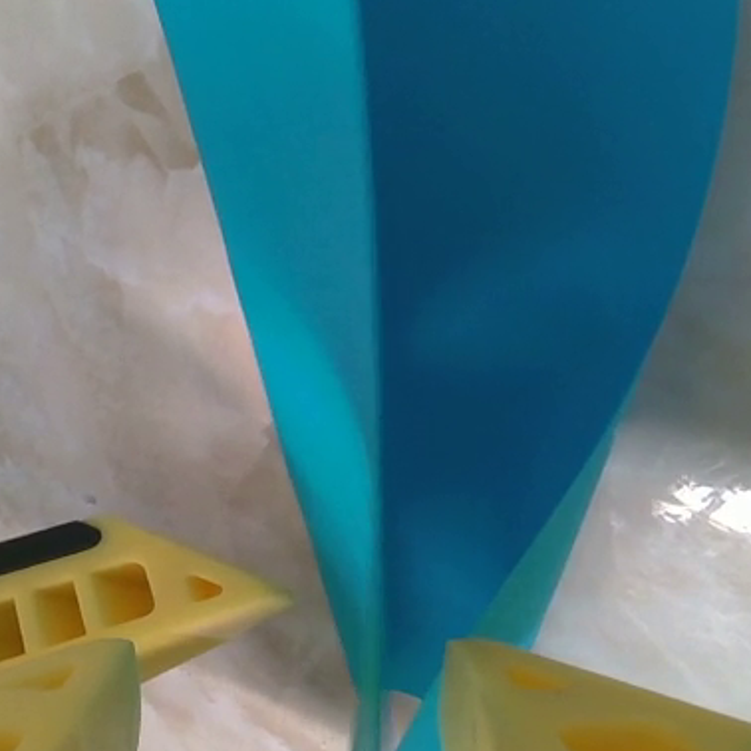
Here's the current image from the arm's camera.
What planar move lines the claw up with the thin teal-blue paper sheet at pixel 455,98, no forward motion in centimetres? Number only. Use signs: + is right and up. (2.2, 6.1)
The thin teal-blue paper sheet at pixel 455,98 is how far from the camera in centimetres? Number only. 10.5
